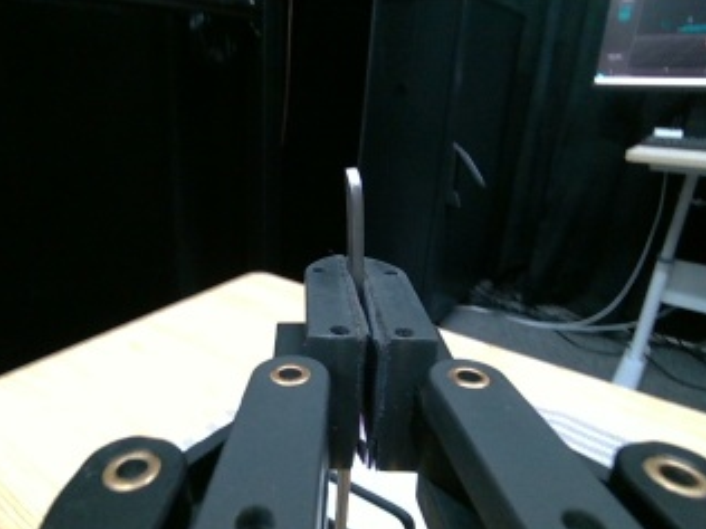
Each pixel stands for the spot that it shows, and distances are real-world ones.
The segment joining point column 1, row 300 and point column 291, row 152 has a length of 2.9 ft.
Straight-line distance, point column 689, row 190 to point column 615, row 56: 1.5 ft.
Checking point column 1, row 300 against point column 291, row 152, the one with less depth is point column 1, row 300.
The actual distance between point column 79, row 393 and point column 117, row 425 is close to 0.2 ft.
